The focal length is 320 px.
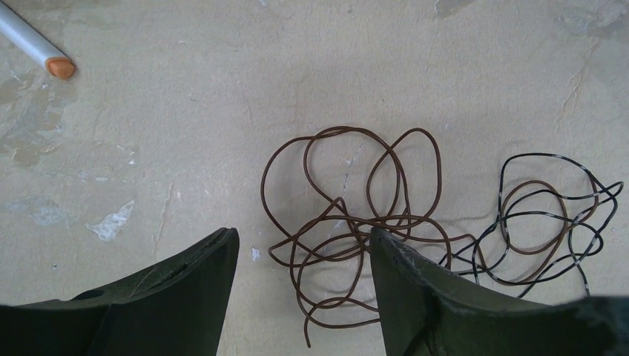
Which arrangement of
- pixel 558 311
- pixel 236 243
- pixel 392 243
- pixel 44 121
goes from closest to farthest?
1. pixel 558 311
2. pixel 392 243
3. pixel 236 243
4. pixel 44 121

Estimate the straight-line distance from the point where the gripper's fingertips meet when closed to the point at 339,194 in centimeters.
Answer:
5.1

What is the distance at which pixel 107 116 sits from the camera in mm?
186

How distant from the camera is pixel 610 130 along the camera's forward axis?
197mm

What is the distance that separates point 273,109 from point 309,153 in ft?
0.112

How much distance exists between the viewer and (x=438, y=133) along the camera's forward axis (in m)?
0.193

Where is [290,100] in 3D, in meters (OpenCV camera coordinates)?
(-0.017, -0.048, 0.190)

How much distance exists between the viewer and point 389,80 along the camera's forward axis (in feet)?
0.629

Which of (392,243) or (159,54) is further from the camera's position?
(159,54)

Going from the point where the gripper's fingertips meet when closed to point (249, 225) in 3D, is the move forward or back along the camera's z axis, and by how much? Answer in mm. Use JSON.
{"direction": "forward", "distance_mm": 42}

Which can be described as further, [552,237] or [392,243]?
[552,237]

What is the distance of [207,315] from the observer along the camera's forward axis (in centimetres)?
10.7

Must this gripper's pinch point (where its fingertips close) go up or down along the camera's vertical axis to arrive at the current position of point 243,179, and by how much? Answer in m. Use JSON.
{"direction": "up", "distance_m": 0.026}

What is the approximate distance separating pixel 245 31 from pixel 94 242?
0.505ft

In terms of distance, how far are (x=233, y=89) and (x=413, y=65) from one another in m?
0.109

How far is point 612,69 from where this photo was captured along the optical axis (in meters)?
0.196

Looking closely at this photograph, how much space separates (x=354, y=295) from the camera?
0.193m

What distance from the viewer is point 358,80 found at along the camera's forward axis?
0.627ft

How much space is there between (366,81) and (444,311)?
0.154 m

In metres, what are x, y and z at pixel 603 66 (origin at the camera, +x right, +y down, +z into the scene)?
(0.177, -0.071, 0.196)

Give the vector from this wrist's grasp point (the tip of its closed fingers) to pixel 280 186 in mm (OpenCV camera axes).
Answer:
(-15, -22, 42)

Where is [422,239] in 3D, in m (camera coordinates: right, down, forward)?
(0.063, 0.035, 0.194)

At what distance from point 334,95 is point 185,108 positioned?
0.291 ft

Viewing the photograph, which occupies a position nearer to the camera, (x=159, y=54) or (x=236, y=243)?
(x=236, y=243)

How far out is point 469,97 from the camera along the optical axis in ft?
0.635

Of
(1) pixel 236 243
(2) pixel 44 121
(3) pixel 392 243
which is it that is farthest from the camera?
(2) pixel 44 121

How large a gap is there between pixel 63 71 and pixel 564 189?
0.305 metres
